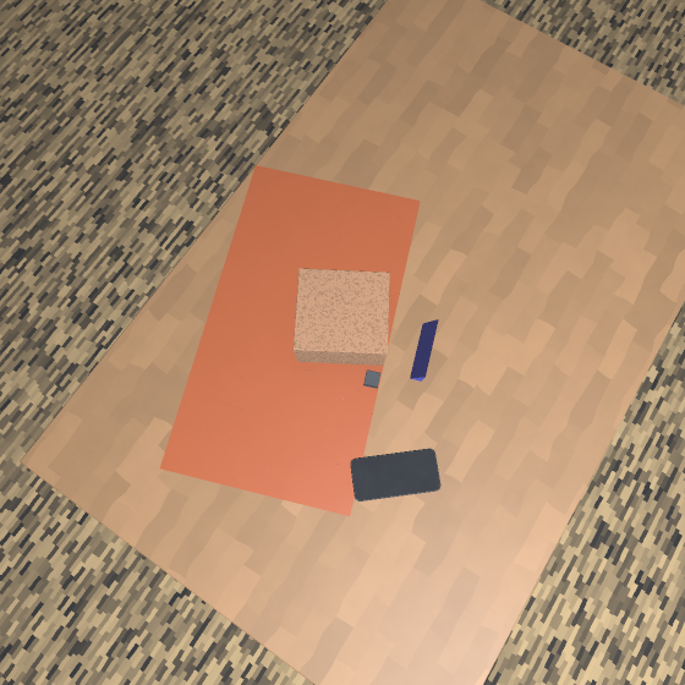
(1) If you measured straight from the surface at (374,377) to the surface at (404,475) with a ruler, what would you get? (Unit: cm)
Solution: 17.2
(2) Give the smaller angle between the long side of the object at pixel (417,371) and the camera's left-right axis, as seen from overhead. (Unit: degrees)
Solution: 75
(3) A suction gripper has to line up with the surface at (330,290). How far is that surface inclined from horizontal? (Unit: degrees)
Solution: 0
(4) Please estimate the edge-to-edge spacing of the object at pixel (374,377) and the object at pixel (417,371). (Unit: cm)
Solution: 5.4
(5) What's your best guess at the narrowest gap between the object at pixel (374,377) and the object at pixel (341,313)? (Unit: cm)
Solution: 1.3
